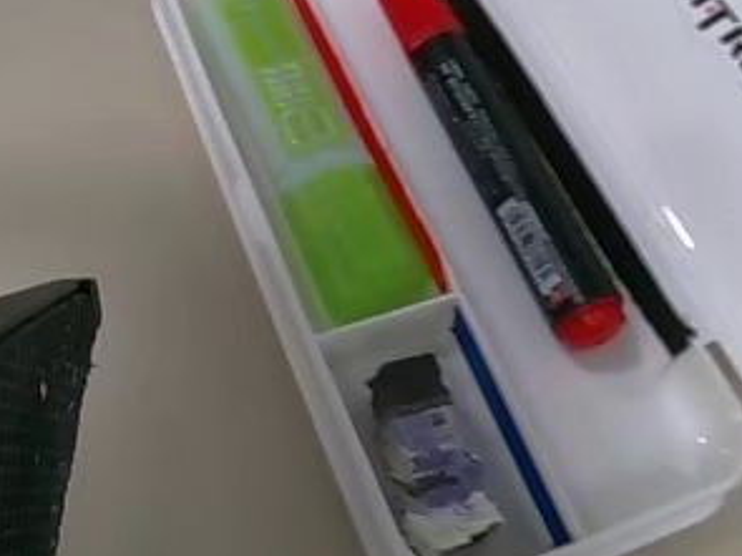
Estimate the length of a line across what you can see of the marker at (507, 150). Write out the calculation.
True size: about 1.9 cm
Edge pixels: (468, 173), (529, 138)
Apparent size = sqrt((529 - 468)^2 + (173 - 138)^2) = 70 px
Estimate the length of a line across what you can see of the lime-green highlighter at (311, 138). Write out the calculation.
True size: about 2.9 cm
Edge pixels: (250, 164), (350, 123)
Apparent size = sqrt((350 - 250)^2 + (164 - 123)^2) = 108 px
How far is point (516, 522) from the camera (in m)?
0.217
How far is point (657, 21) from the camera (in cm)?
26.1
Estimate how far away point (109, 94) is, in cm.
26.8
